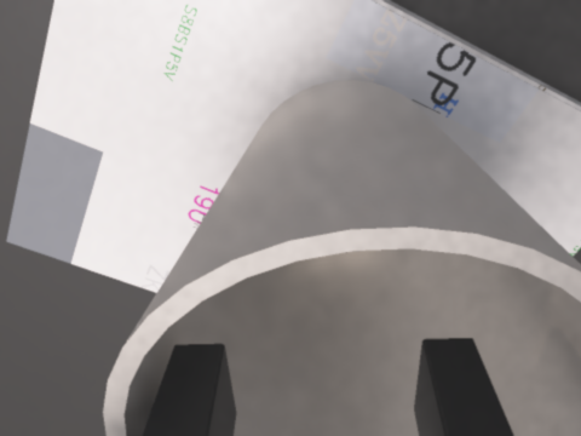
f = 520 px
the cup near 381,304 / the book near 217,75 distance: 7.8 centimeters
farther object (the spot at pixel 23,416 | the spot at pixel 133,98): the spot at pixel 23,416
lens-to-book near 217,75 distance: 14.1 centimeters
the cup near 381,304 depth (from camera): 14.8 centimeters
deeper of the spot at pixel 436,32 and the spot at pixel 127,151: the spot at pixel 127,151
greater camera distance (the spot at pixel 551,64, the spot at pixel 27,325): the spot at pixel 27,325
